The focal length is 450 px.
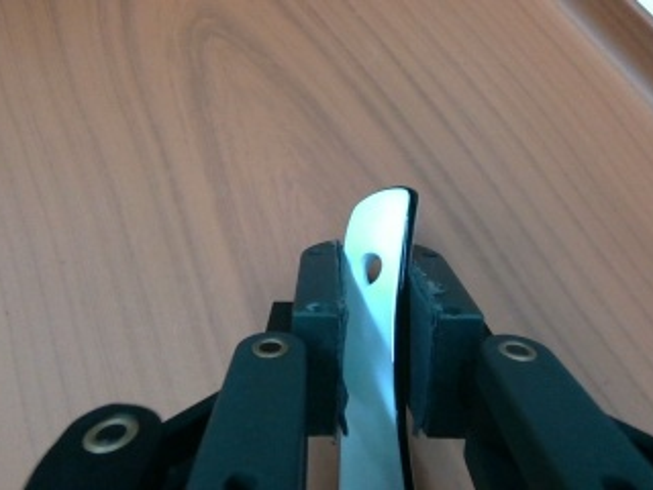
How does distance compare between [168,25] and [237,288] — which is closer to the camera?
[237,288]

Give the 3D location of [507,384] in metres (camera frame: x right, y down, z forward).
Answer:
(0.024, 0.019, 0.059)

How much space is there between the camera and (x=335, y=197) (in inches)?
4.94

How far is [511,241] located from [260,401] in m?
0.088

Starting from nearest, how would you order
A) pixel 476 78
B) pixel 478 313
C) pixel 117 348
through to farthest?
pixel 478 313 < pixel 117 348 < pixel 476 78

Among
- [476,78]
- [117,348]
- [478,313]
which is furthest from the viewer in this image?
[476,78]

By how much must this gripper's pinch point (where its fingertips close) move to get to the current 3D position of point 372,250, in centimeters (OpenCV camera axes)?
(0.1, -0.6, -2.7)

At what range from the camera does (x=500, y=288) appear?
0.114m

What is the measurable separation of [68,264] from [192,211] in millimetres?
36

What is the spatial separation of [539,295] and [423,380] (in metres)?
0.056

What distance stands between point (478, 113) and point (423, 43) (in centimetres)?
3.2

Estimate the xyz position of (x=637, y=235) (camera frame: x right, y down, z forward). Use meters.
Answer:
(0.084, -0.002, 0.119)

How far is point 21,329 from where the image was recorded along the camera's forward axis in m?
0.113

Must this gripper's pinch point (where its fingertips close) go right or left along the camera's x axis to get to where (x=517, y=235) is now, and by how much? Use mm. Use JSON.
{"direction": "right", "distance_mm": 43}

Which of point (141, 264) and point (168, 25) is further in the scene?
point (168, 25)

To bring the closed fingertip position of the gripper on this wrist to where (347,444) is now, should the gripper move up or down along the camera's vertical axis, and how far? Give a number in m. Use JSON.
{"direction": "down", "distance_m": 0.028}

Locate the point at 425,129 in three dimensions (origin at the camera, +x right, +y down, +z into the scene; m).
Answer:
(0.030, -0.035, 0.133)

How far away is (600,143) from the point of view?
0.426 feet

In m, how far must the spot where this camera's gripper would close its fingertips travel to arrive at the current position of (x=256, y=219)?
0.033

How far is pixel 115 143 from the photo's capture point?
0.134m

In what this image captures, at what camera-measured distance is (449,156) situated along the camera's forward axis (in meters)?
0.130

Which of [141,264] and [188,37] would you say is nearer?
[141,264]

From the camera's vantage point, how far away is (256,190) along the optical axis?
12.7cm

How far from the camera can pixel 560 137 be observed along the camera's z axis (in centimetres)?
13.1

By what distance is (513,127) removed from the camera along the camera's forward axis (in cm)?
13.3

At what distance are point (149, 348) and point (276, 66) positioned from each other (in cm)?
9.5

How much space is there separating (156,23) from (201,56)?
0.077 feet
